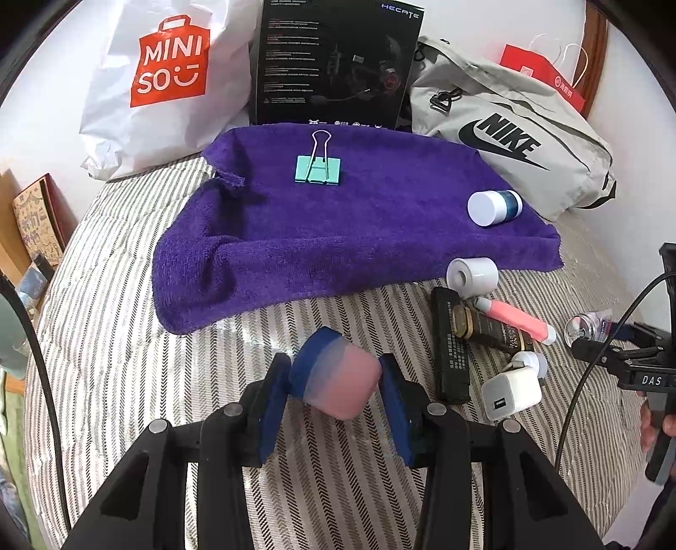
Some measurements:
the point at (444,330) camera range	15 centimetres
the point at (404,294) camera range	17 centimetres
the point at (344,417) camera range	10 centimetres
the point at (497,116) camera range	25 centimetres
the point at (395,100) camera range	30 centimetres
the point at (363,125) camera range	32 centimetres
